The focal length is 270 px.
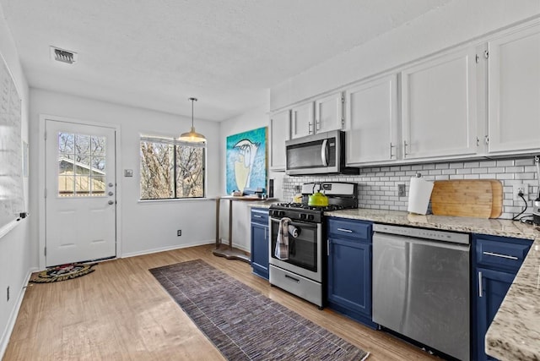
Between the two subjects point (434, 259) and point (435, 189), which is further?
point (435, 189)

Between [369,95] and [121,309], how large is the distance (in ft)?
10.1

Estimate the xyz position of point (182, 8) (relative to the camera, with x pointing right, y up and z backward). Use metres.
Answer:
(-0.65, 1.27, -2.04)

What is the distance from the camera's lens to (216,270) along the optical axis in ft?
12.0

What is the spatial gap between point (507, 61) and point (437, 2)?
2.14 ft

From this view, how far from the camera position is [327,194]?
3148 mm

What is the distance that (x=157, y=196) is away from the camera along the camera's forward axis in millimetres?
4938

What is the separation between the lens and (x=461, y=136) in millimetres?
1988

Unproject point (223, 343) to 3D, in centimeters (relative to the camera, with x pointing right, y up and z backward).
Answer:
(-34, -120, -203)

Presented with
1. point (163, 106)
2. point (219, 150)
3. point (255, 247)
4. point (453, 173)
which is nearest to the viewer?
point (453, 173)

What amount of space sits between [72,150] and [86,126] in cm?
40

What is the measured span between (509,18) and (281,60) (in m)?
1.83

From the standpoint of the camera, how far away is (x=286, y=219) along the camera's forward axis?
2.85 meters

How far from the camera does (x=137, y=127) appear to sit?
177 inches

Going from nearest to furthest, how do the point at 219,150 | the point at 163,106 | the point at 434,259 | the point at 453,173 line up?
the point at 434,259
the point at 453,173
the point at 163,106
the point at 219,150

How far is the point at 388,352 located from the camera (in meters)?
1.92

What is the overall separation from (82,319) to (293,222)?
6.80 ft

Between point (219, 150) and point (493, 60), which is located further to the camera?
point (219, 150)

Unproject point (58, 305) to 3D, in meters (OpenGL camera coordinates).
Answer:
(-2.04, -1.21, -2.65)

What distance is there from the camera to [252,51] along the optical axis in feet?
8.83

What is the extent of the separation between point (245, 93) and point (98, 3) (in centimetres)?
210

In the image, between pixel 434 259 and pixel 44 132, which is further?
pixel 44 132

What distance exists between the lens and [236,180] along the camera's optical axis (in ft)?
16.4
